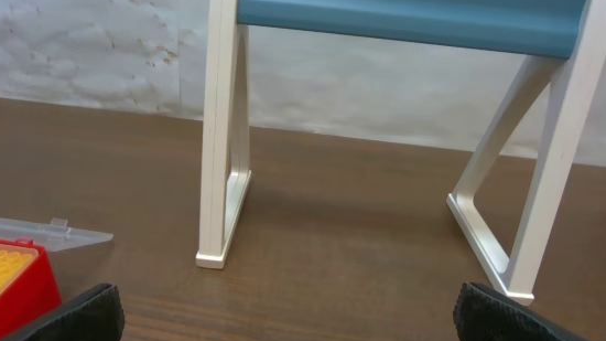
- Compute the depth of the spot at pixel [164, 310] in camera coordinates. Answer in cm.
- It's about 29.1 centimetres away.
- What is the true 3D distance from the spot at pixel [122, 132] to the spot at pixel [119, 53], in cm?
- Close to 13.9 centimetres.
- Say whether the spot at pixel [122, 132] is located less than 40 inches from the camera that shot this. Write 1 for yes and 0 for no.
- 1
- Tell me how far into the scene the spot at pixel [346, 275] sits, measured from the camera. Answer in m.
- 0.350 metres.
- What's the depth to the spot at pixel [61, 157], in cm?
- Roughly 47.4 centimetres.
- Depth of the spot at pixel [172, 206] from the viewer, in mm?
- About 409 millimetres from the camera.
